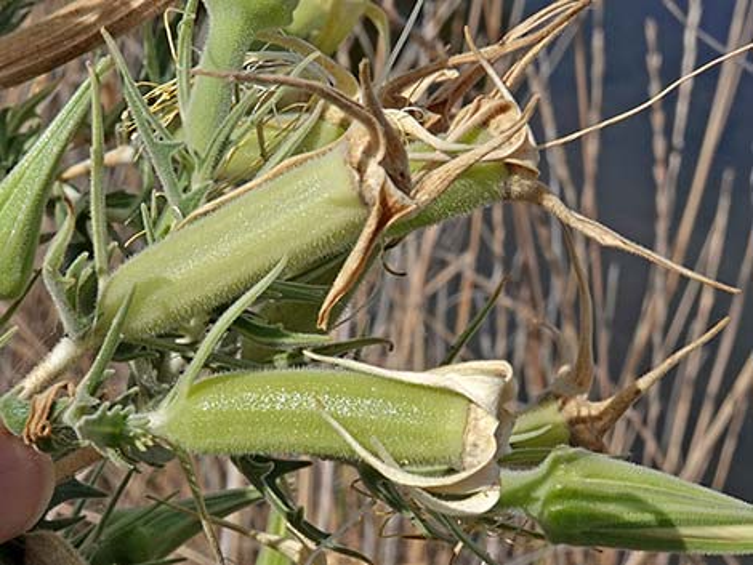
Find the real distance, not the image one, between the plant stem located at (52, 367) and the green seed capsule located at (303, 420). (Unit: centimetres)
3.7 cm.
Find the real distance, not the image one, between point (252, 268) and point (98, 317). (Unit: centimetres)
2.1 cm.
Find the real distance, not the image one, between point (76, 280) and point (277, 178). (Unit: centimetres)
2.9 cm.
